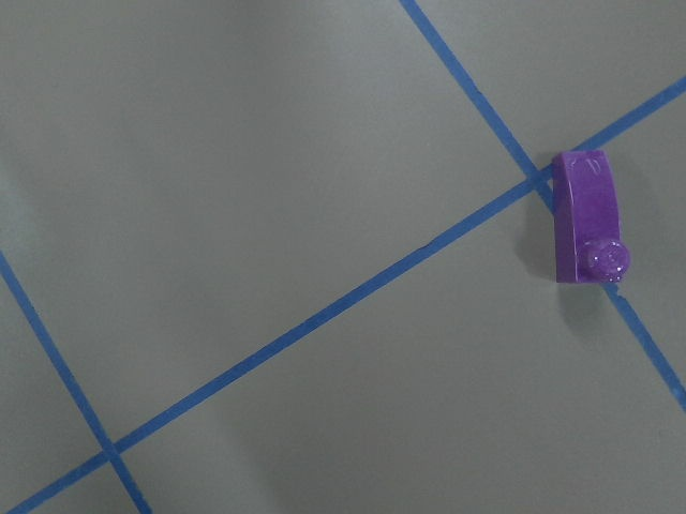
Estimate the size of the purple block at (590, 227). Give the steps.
Real size ~ 9.3 cm
Edges: (588, 151), (593, 282)
Apparent size = sqrt((593 - 588)**2 + (282 - 151)**2) = 131 px
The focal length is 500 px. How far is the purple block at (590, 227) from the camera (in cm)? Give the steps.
Distance = focal length * real size / apparent size = 500 * 9.3 / 131 = 35.5 cm
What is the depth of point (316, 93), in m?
0.395
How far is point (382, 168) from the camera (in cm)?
38.9
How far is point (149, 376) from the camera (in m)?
0.404
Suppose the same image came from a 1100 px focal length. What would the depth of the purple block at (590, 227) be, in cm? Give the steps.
Distance = focal length * real size / apparent size = 1100 * 9.3 / 131 = 78.1 cm
